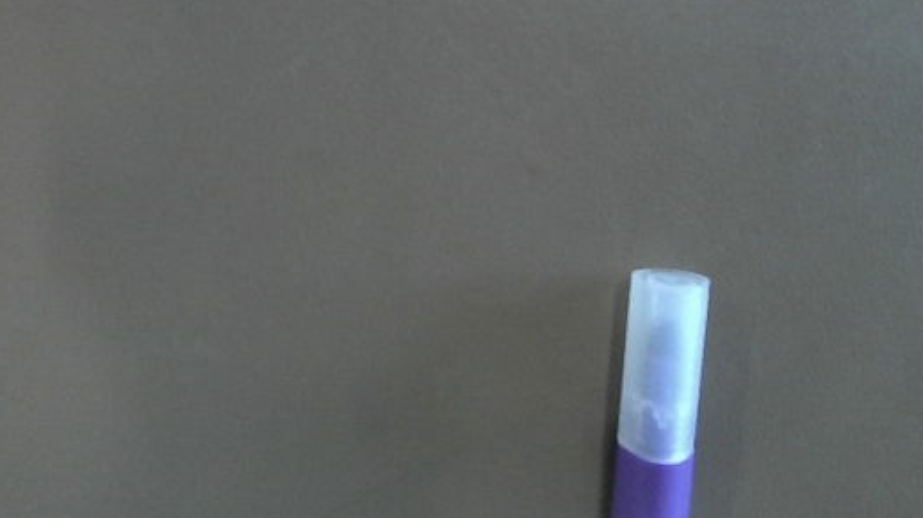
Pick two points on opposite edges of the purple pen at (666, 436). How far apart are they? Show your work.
True size ≈ 1.5 cm
Opposite edges: (618, 432), (693, 439)
Apparent size = √((693 - 618)² + (439 - 432)²) = 75 px
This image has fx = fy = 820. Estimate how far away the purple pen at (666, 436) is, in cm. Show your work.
Depth = focal length × true size / apparent size = 820 × 1.5 / 75 = 16.4 cm
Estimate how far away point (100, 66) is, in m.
0.164
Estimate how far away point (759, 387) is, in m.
0.175
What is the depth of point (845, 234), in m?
0.172
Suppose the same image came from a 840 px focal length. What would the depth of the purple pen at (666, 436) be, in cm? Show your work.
Depth = focal length × true size / apparent size = 840 × 1.5 / 75 = 16.8 cm
